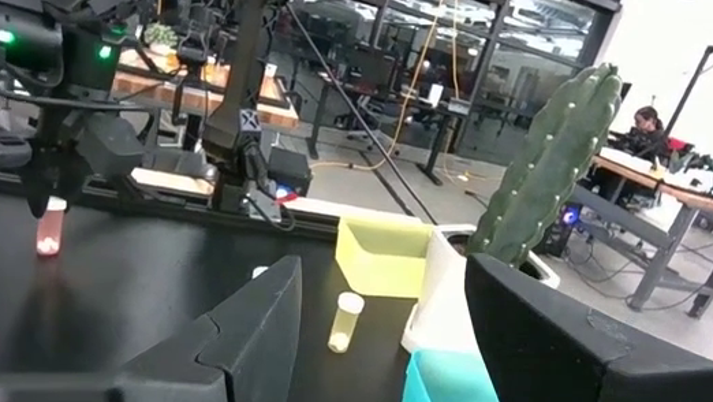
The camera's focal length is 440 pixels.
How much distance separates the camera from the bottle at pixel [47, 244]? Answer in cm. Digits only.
48.3
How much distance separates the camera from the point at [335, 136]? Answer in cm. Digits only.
476.1
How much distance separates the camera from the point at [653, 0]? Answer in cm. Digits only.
439.9
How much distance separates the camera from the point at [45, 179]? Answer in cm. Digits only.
44.3
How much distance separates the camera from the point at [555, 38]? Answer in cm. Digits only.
478.0
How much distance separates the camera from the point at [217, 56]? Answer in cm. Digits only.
183.7
